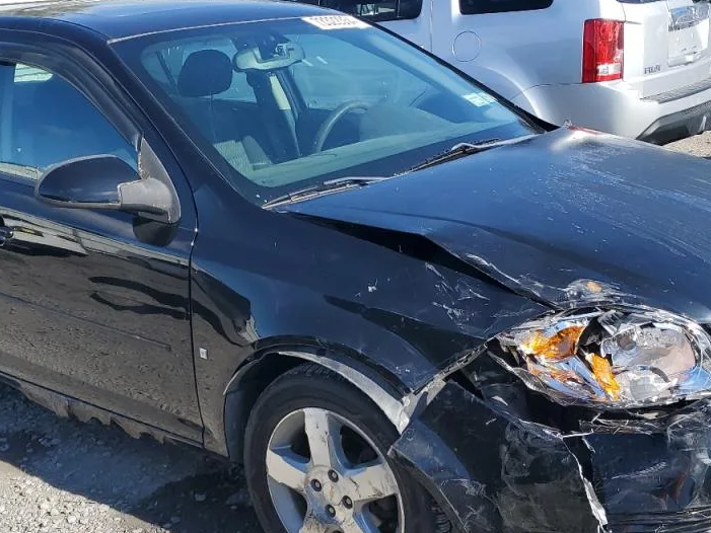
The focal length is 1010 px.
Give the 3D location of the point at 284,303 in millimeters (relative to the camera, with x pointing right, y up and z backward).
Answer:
(-200, -105, -2838)

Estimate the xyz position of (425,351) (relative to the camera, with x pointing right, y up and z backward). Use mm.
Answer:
(176, -215, -2568)

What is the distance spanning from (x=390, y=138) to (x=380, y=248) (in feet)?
3.00

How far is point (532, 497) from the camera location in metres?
2.44

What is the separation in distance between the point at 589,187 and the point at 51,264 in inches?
71.6

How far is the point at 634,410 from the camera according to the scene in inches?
95.6

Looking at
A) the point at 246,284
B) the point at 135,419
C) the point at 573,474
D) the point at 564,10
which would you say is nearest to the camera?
the point at 573,474

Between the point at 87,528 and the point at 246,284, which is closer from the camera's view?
the point at 246,284

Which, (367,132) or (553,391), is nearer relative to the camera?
(553,391)

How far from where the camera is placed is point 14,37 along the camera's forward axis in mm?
3734

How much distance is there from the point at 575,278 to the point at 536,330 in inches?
7.2

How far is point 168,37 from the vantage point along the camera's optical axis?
3604 mm

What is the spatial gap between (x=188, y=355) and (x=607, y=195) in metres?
1.37

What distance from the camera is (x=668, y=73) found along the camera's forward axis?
6.78 meters

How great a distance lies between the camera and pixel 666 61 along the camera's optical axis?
6.77m

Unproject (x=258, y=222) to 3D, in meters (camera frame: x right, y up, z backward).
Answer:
(-0.29, 0.13, -2.97)

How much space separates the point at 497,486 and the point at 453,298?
18.9 inches

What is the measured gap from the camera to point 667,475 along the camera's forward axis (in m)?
2.37

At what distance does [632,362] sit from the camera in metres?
2.48

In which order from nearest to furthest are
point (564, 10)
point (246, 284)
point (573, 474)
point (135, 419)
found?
point (573, 474) → point (246, 284) → point (135, 419) → point (564, 10)

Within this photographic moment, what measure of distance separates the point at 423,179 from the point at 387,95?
29.0 inches

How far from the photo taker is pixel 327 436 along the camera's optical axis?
9.29ft
